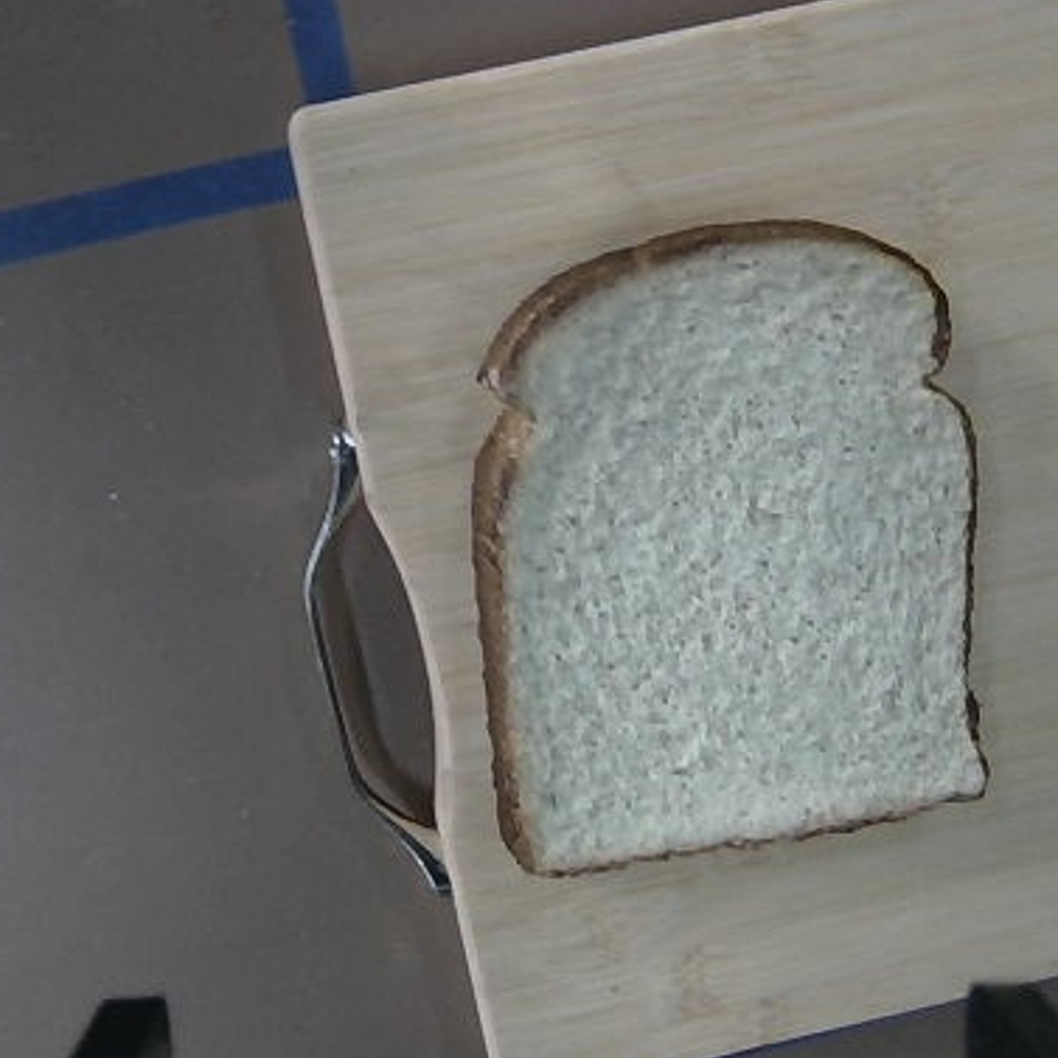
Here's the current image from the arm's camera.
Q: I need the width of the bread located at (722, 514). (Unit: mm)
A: Something like 104 millimetres.
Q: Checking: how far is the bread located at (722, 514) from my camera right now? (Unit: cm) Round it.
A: Estimated at 27 centimetres.
